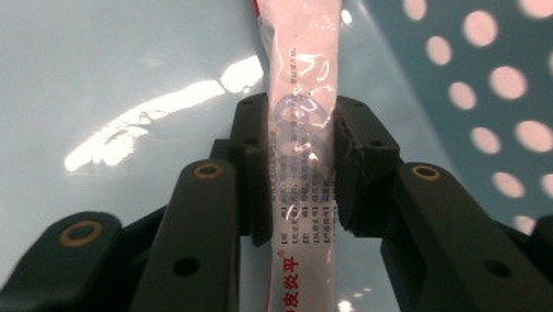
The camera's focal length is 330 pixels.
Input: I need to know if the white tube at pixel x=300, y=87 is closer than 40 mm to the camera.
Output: no
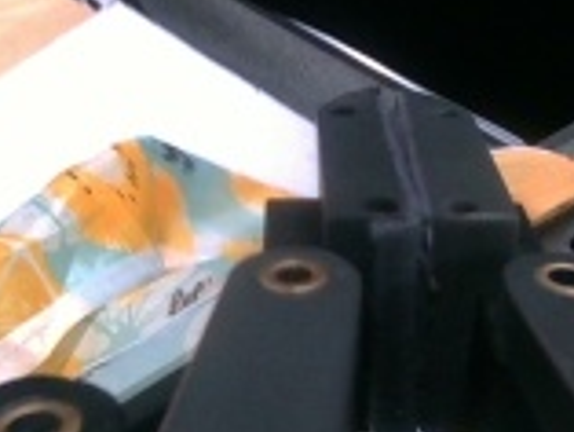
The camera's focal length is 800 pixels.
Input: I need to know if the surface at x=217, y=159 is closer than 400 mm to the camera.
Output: no
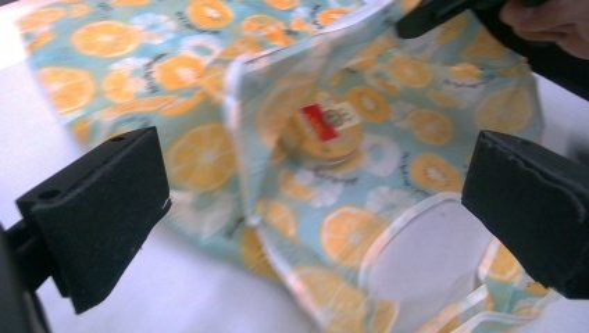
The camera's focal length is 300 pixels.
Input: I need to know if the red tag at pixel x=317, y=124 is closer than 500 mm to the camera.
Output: yes
